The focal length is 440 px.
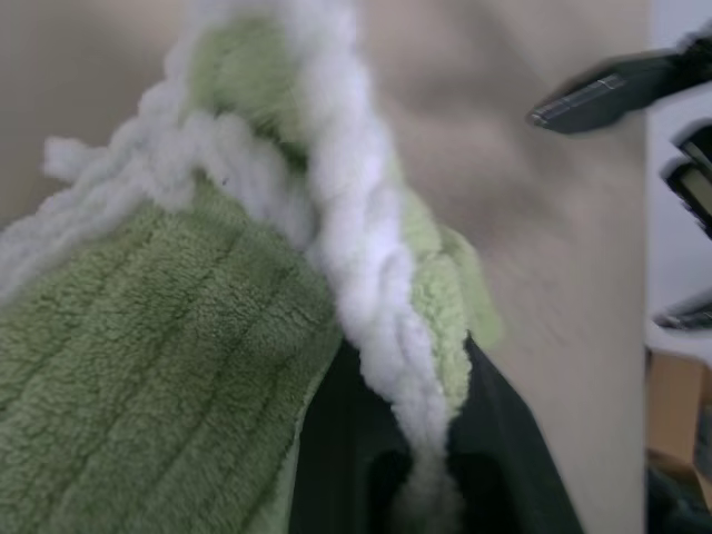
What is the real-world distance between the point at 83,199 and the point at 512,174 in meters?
0.198

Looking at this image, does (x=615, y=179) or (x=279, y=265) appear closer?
(x=279, y=265)

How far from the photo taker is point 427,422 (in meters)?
0.060

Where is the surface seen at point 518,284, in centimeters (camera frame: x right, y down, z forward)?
(7.8, 0.7, 21.1)

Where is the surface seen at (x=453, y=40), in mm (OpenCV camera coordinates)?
(52, -122, 231)

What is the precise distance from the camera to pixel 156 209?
8.9cm

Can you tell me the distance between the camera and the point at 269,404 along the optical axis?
0.296 feet

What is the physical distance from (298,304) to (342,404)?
0.039 meters

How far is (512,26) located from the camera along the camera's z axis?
10.42 inches

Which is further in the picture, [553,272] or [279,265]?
[553,272]

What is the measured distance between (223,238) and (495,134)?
0.600 feet

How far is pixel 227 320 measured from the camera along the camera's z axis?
0.090m

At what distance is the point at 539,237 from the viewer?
0.749 feet

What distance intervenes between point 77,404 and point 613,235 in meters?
0.286

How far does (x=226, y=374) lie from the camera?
0.286 feet

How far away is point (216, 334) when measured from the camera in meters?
0.089

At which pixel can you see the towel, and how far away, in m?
(146, 368), 0.080 m
